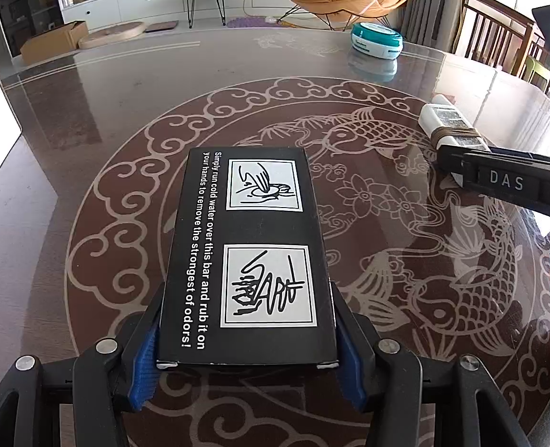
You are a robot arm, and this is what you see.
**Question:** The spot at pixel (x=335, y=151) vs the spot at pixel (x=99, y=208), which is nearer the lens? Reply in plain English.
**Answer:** In the depth comparison of the spot at pixel (x=335, y=151) and the spot at pixel (x=99, y=208), the closer one is the spot at pixel (x=99, y=208).

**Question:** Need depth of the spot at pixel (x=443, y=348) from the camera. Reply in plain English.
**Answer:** Looking through the camera, the spot at pixel (x=443, y=348) is about 115 mm away.

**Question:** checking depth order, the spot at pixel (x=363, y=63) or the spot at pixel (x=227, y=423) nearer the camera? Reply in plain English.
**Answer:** Between the spot at pixel (x=227, y=423) and the spot at pixel (x=363, y=63), the nearer to the camera turns out to be the spot at pixel (x=227, y=423).

